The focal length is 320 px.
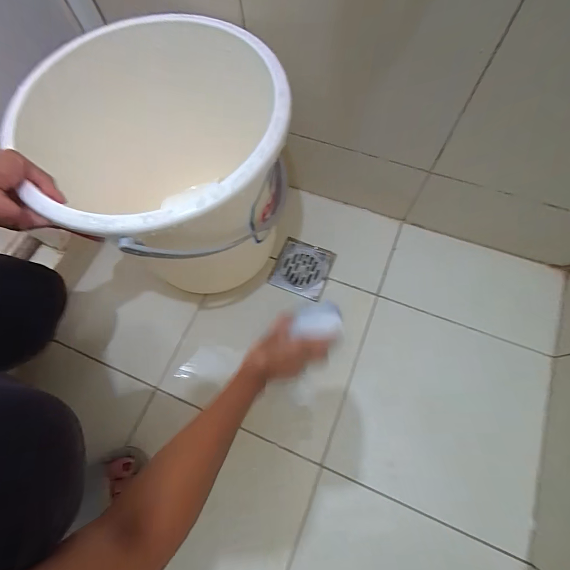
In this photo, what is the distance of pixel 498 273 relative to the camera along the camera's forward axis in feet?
1.990

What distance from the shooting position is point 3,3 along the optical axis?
16.19 inches

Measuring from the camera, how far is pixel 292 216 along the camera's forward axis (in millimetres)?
698

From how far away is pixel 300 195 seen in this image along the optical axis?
68.5 cm

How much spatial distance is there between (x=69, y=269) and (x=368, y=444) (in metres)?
0.612

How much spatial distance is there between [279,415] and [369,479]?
0.166 meters

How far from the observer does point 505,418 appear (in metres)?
0.493

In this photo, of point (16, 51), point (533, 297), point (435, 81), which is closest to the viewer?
point (435, 81)

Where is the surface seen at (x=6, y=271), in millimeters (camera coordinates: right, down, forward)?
(-364, -18, 419)

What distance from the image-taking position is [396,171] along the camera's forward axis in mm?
537

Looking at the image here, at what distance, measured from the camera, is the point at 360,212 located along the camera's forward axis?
2.179 ft

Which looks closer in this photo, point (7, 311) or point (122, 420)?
point (7, 311)

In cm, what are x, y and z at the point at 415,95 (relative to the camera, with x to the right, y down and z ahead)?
(17.0, -24.8, 41.9)

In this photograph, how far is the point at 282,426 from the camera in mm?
526

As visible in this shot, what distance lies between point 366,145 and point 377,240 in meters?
0.211

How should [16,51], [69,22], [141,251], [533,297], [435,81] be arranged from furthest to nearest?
[533,297] > [69,22] > [16,51] > [435,81] > [141,251]

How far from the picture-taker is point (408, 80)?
0.409 m

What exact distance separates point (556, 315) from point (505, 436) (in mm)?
241

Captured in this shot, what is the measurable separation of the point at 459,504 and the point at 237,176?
21.08 inches

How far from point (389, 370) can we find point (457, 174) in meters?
0.333

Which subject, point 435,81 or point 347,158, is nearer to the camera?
point 435,81

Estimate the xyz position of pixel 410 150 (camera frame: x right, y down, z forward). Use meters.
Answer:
(0.191, -0.206, 0.488)

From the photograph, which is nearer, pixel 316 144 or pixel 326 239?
pixel 316 144
